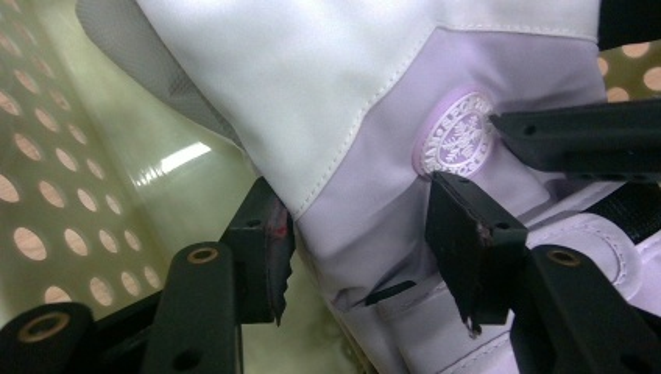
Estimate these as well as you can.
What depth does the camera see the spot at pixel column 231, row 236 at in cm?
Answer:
The spot at pixel column 231, row 236 sits about 6 centimeters away.
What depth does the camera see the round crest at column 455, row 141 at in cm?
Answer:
The round crest at column 455, row 141 sits about 9 centimeters away.
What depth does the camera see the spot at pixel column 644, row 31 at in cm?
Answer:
The spot at pixel column 644, row 31 sits about 10 centimeters away.
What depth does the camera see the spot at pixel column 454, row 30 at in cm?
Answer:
The spot at pixel column 454, row 30 sits about 8 centimeters away.
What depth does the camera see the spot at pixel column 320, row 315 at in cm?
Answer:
The spot at pixel column 320, row 315 sits about 14 centimeters away.
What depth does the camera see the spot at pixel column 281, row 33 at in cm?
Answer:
The spot at pixel column 281, row 33 sits about 7 centimeters away.
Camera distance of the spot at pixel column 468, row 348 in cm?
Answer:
8 centimeters.
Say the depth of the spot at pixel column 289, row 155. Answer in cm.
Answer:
Approximately 7 centimeters.
